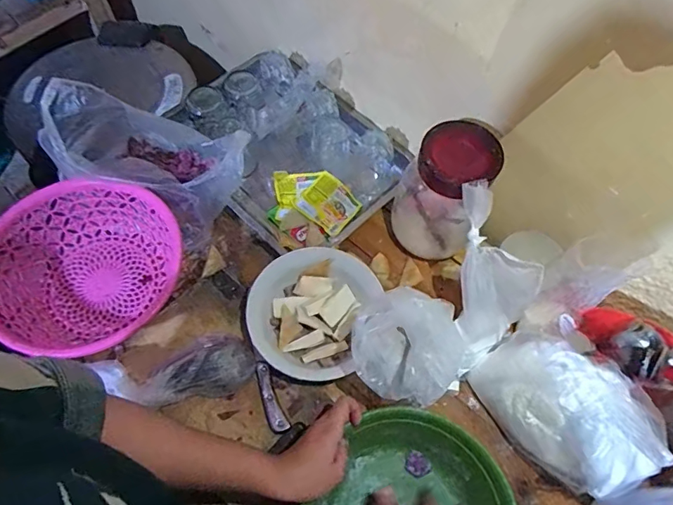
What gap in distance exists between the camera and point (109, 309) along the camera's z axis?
0.695 meters

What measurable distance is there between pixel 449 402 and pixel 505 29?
1.567ft

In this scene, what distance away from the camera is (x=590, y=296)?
0.593 m

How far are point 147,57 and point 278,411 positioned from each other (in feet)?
2.731

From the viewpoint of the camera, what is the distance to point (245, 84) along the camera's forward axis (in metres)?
0.816

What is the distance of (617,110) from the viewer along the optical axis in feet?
1.707

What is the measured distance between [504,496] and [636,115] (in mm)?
434

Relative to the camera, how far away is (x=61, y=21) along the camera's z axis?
113.2cm

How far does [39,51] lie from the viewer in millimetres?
1116

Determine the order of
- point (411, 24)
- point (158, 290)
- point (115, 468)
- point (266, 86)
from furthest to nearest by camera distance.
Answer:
point (266, 86) > point (158, 290) > point (411, 24) > point (115, 468)

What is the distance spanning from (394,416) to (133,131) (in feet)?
1.927

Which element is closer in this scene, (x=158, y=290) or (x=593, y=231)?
(x=593, y=231)

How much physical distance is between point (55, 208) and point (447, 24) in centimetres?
61.1

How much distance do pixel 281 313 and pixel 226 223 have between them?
0.648 feet

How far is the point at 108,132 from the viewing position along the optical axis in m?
0.754

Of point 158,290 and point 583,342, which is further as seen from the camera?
point 158,290

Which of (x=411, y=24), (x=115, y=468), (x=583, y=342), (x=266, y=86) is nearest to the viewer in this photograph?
(x=115, y=468)

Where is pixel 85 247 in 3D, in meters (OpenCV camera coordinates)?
(-0.392, -0.007, 0.734)

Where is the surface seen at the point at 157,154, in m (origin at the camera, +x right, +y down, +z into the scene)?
(-0.286, -0.157, 0.757)

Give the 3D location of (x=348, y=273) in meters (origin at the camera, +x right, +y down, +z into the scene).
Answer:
(0.017, 0.030, 0.690)

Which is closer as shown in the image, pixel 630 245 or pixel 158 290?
pixel 630 245

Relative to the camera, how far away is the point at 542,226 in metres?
0.649

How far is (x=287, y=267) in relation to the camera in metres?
0.676
